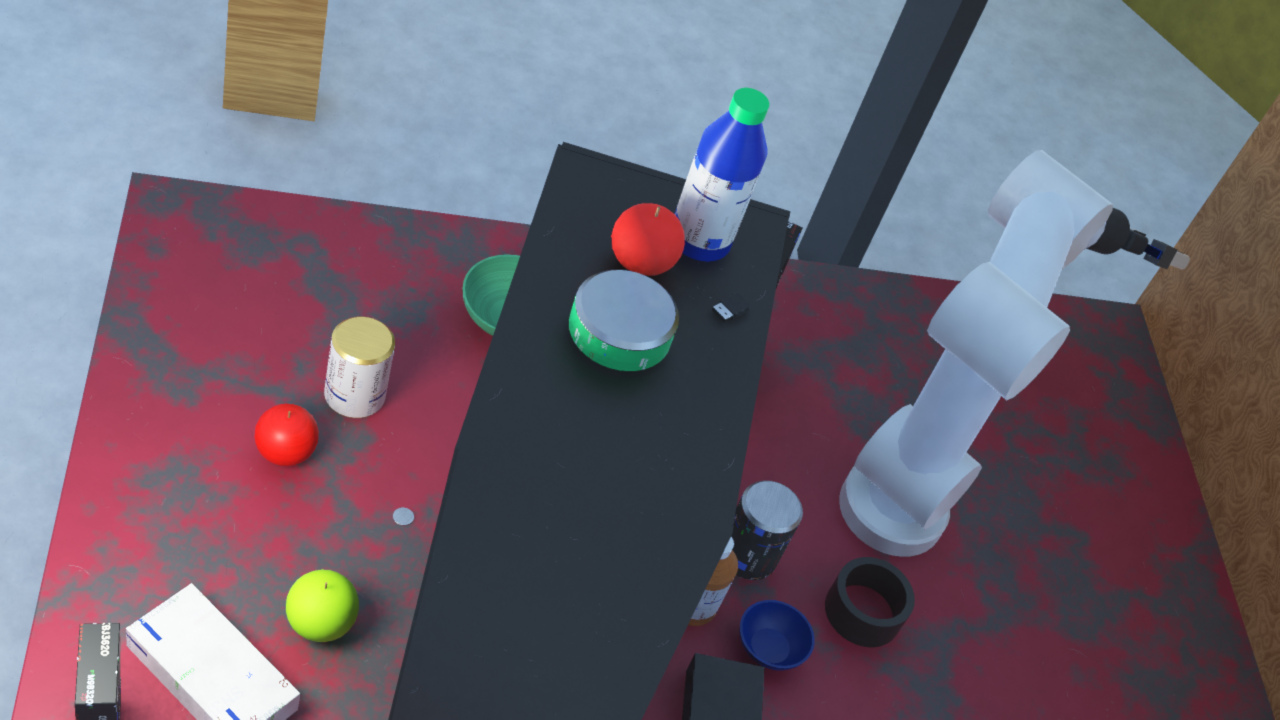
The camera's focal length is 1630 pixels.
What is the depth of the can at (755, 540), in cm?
200.5
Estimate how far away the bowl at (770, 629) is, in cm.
188.7
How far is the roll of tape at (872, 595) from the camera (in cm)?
202.3
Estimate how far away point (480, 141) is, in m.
3.322
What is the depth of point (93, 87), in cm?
316.7
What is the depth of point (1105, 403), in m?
2.298
